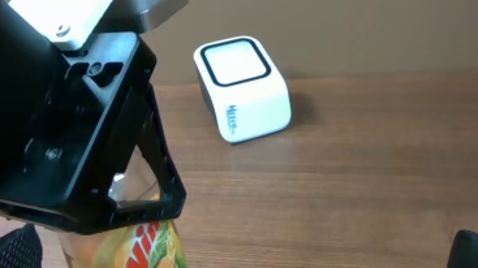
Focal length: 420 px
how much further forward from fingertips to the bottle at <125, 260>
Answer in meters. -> Estimated 0.069 meters.
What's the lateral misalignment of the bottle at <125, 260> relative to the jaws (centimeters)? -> 5.4 centimeters left.
